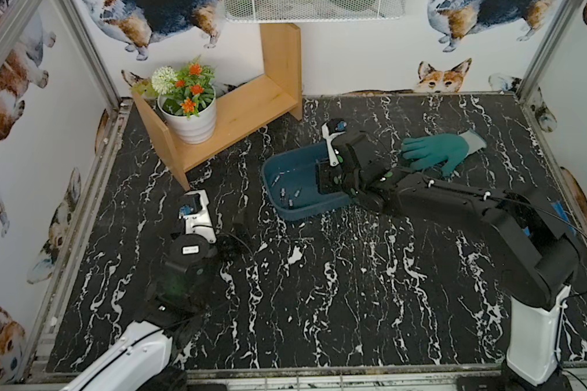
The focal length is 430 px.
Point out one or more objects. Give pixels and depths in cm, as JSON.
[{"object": "white pot orange flowers", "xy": [187, 101], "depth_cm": 94.4}, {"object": "wooden shelf stand", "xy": [258, 101], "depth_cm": 114.5}]
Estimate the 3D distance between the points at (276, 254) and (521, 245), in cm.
55.1
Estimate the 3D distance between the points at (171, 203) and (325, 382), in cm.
51.4
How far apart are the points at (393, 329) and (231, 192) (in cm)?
46.9
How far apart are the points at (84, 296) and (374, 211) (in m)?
0.624
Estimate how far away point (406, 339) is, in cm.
82.7
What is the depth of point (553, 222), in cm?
53.7
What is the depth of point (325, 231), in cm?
97.1
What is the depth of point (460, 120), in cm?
119.0
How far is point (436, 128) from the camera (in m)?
1.174
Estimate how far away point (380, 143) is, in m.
1.141
